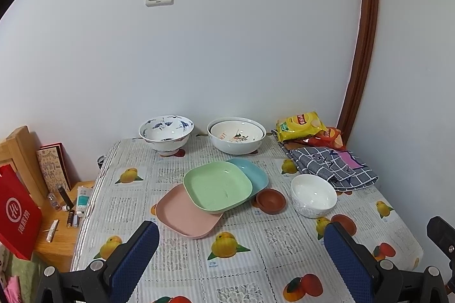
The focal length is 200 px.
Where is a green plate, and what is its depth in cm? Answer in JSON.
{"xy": [217, 187], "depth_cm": 46.0}
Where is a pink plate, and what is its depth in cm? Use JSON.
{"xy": [176, 210], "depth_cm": 42.6}
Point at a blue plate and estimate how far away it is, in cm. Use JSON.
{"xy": [258, 178], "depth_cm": 53.1}
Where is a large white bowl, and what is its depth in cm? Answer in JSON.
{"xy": [165, 133], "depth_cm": 64.8}
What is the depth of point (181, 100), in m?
0.64
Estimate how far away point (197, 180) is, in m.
0.47
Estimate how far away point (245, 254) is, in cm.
36.4
